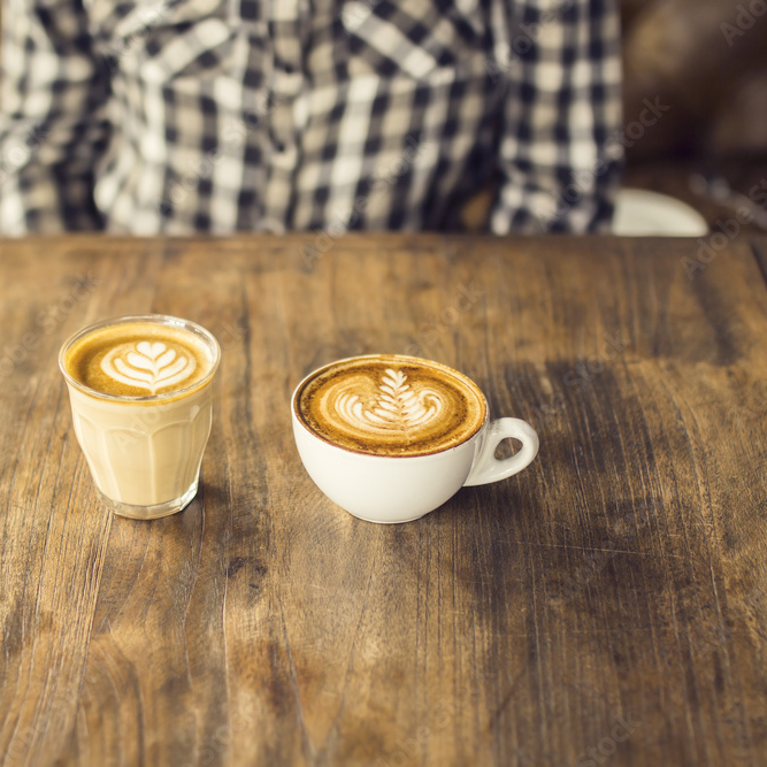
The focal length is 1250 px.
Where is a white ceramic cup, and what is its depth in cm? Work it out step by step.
Pixel: (408, 473)
Opposite edges: (307, 473), (537, 452)
Apparent size = √((537 − 307)² + (473 − 452)²) = 231 px
Actual size ≈ 11.2 cm
Depth = focal length × actual size ÷ apparent size = 1250 × 11.2 ÷ 231 = 60.6 cm
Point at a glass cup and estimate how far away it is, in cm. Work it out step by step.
Pixel: (142, 417)
Opposite edges: (142, 519), (153, 314)
Apparent size = √((153 − 142)² + (519 − 314)²) = 205 px
Actual size ≈ 10.3 cm
Depth = focal length × actual size ÷ apparent size = 1250 × 10.3 ÷ 205 = 62.8 cm
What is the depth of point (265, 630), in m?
0.578
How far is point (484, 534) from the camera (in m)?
0.627
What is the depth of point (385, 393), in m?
0.633
